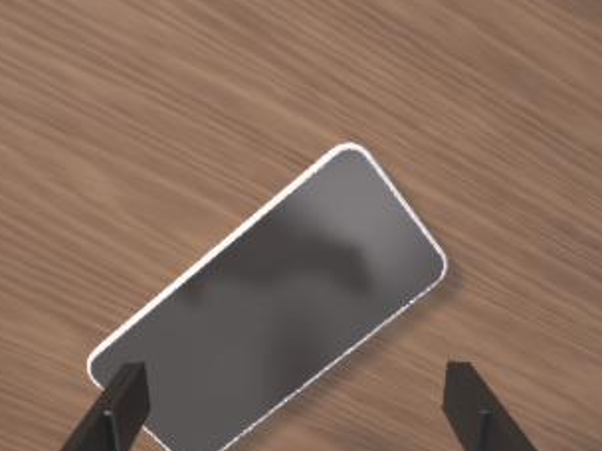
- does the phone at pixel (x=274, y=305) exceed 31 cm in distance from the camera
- no
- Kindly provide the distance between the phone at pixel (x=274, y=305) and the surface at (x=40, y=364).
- About 10.2 cm apart.
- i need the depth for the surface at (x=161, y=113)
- That's 15.6 cm.
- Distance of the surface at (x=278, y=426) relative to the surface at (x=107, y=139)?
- Around 13.9 cm.
